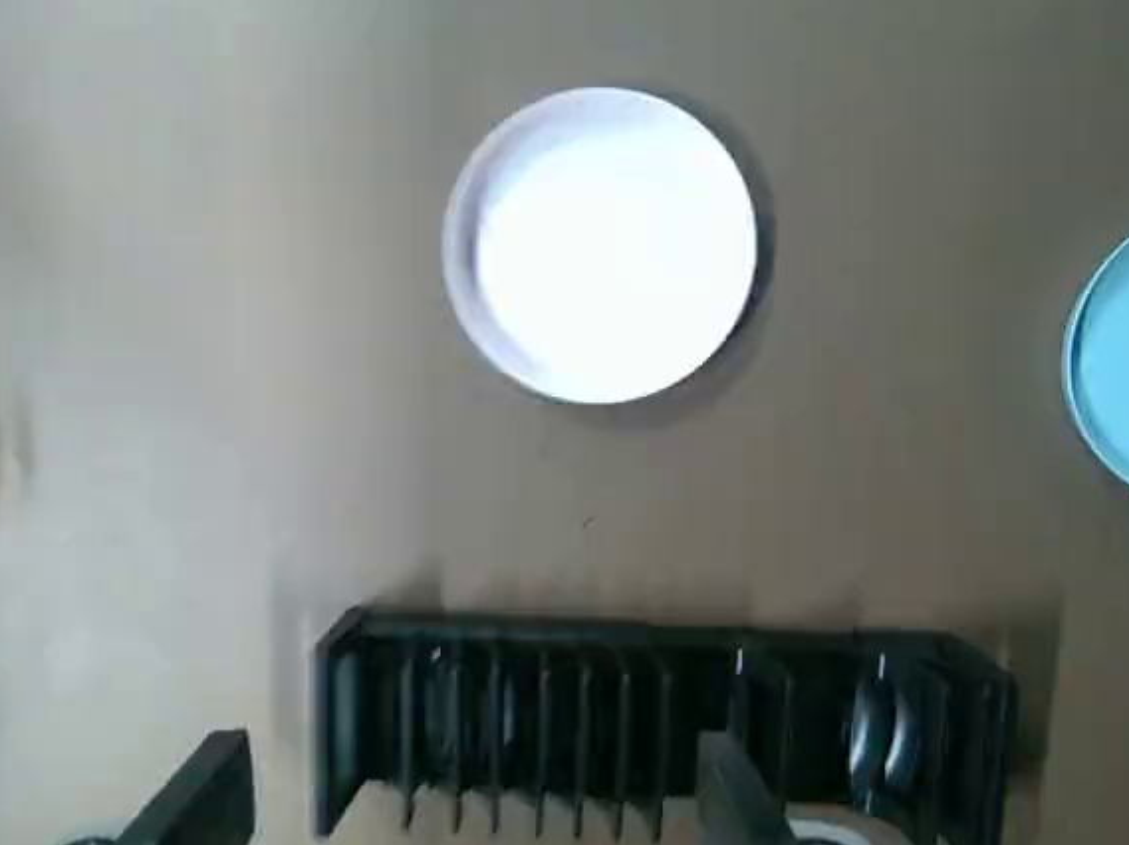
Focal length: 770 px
Edge to edge, the small round white plate at <600, 241> spans twenty centimetres.
The straight-line distance between the small round white plate at <600, 241> and the light blue round plate at <1118, 360> is thirty-three centimetres.
